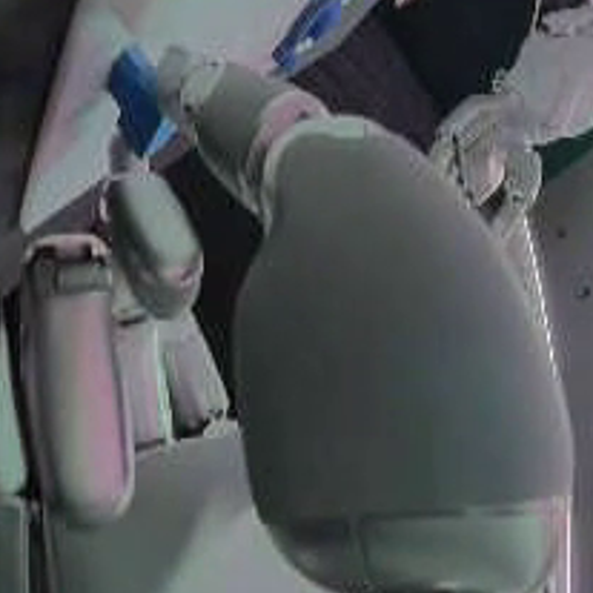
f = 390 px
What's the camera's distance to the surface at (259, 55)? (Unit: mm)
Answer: Approximately 257 mm.
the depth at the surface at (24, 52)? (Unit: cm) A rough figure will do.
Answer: Looks like 8 cm.
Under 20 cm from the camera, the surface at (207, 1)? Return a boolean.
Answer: True
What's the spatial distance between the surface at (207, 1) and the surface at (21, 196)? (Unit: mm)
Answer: About 107 mm apart.
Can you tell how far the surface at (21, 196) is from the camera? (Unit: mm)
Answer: Its depth is about 138 mm.
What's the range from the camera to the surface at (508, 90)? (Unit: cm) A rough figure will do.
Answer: The camera is 37 cm from the surface at (508, 90).
